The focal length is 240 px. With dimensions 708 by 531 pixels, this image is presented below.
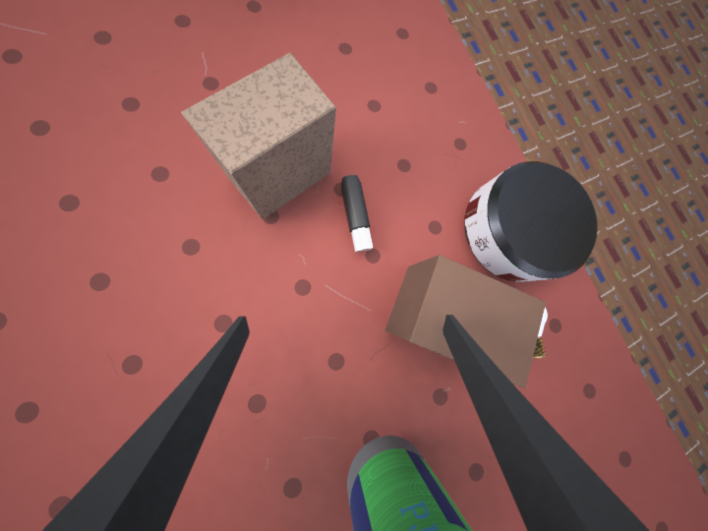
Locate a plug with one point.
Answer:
[356,212]

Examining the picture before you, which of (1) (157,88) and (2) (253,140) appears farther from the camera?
(1) (157,88)

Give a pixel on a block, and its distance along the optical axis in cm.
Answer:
[476, 308], 13.3 cm

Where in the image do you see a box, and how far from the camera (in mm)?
(268, 133), 113 mm

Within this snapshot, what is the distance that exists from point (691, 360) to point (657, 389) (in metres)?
0.272

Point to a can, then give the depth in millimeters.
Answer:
(531, 223), 163 millimeters

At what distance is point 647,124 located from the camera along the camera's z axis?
4.611 feet

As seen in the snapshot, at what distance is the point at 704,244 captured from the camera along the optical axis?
52.69 inches

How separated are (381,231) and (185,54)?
196mm

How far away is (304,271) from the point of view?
0.171 metres

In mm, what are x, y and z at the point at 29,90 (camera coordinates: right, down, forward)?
(-215, -116, 161)

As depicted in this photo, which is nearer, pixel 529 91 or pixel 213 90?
pixel 213 90

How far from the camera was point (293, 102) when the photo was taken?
0.117m

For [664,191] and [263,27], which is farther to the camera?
[664,191]

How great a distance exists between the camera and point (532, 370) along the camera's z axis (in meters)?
0.185

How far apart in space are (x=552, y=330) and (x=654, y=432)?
0.375ft

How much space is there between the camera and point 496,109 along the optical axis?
0.215 meters

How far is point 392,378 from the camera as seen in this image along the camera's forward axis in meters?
0.169

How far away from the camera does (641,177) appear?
134.1 cm

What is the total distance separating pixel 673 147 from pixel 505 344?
2297mm

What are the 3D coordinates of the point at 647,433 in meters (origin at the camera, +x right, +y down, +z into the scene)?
(0.231, 0.132, 0.192)
